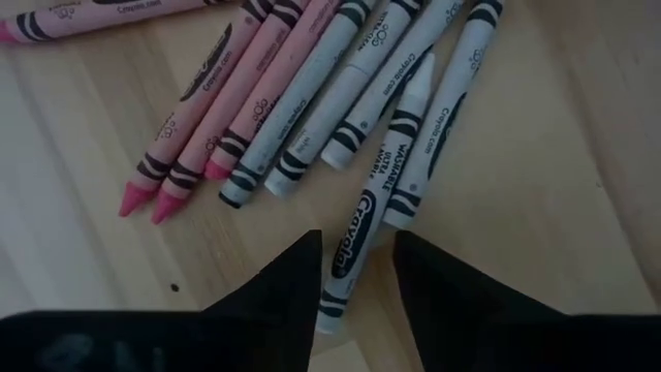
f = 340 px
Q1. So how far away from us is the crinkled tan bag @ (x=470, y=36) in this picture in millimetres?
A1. I can't answer that: there isn't a crinkled tan bag in the photo.

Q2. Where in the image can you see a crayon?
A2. (x=356, y=243)

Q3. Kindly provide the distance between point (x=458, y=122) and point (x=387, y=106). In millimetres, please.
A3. Roughly 20 millimetres.

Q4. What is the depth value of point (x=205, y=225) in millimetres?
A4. 100 millimetres or so.

